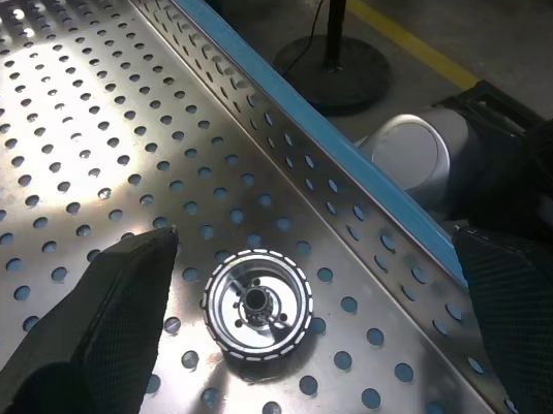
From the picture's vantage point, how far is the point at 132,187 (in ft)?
0.628

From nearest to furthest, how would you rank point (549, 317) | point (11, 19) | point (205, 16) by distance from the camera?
point (549, 317) < point (205, 16) < point (11, 19)

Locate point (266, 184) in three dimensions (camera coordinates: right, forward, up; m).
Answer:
(-0.005, 0.192, 0.011)

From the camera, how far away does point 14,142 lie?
0.213m

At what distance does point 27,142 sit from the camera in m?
0.210

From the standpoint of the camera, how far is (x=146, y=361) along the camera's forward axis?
79 millimetres

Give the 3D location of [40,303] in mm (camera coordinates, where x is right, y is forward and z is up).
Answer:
(-93, 158, -38)

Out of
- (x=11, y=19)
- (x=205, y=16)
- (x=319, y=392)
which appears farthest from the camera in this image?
(x=11, y=19)

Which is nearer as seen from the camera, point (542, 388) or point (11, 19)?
point (542, 388)

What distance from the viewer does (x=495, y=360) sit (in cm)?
8.4

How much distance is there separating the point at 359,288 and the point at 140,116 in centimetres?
14.8

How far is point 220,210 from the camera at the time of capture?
0.184 m

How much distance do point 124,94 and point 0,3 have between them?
0.152m

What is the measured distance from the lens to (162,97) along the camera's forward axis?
22.8cm

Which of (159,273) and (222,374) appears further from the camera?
(222,374)

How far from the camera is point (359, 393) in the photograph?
0.456 feet

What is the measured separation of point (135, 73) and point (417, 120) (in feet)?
0.668

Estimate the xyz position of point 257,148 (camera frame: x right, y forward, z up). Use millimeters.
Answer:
(-9, 204, 30)

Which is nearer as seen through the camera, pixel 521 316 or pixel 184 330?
pixel 521 316

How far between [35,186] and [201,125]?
87mm

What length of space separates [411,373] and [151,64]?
0.714ft

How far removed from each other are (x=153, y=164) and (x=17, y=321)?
0.294ft

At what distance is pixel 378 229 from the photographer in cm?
15.0
